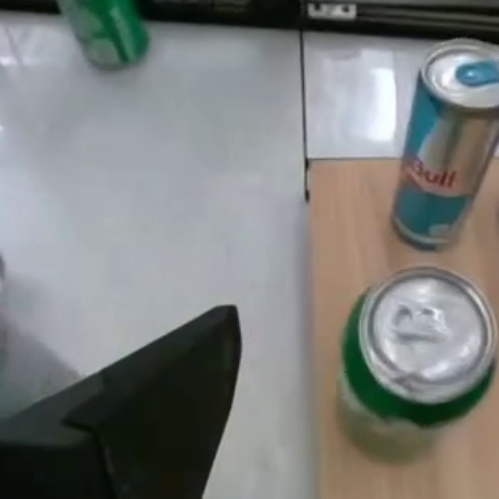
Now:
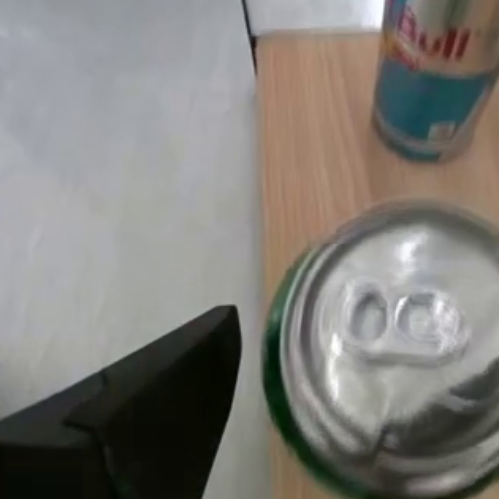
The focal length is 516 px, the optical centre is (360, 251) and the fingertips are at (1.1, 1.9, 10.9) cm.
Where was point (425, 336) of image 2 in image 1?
[430, 327]
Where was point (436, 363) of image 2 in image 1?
[436, 344]
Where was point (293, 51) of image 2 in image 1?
[335, 171]
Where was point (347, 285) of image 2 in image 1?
[392, 304]
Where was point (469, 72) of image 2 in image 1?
[456, 193]
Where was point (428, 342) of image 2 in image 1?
[432, 335]
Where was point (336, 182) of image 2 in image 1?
[365, 263]
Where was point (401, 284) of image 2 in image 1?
[419, 305]
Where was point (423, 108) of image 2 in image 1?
[426, 215]
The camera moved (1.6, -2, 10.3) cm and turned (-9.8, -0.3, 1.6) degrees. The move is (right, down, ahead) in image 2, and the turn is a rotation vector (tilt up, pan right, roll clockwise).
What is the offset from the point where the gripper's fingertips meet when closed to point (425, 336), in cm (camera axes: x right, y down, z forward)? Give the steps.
In image 1: (430, 327)
Lens distortion: small
With the camera's turn undone = (430, 327) rotated by (9.8, 0.3, -1.6) degrees = (433, 236)
Disparity in y = 236 - 336 = -100 px
Pixels from centre = 236 - 251 = -15 px
Depth = (focal length * move down - pixels from centre * move ahead) / disparity = (516 * (-2) - (-15) * 10.3) / (-100) = (-1032 - (-154.5)) / (-100) = -877.5 / (-100) = 8.8 cm
Right of the camera = (x - centre x) * depth / focal length = (425 - 360) * 8.8 / 516 = 1.1 cm
Down from the camera = (y - centre y) * depth / focal length = (336 - 251) * 8.8 / 516 = 1.4 cm
Offset = (right, down, depth) - fingertips = (1.1, 1.4, 8.8) - (1.1, 1.9, 10.9) = (0.0, -0.5, -2.1) cm
Is that point where the fingertips would close? maybe
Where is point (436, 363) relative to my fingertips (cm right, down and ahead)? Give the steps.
In image 1: (436, 344)
Lens distortion: small
With the camera's turn undone = (436, 344) rotated by (9.8, 0.3, -1.6) degrees = (439, 253)
Disparity in y = 253 - 363 = -110 px
Pixels from centre = 253 - 251 = 2 px
Depth = (focal length * move down - pixels from centre * move ahead) / disparity = (516 * (-2) - 2 * 10.3) / (-110) = (-1032 - 20.6) / (-110) = -1052.6 / (-110) = 9.6 cm
Right of the camera = (x - centre x) * depth / focal length = (436 - 360) * 9.6 / 516 = 1.4 cm
Down from the camera = (y - centre y) * depth / focal length = (363 - 251) * 9.6 / 516 = 2.1 cm
Offset = (right, down, depth) - fingertips = (1.4, 2.1, 9.6) - (1.1, 1.9, 10.9) = (0.3, 0.2, -1.3) cm
Is that point where the fingertips would close? yes
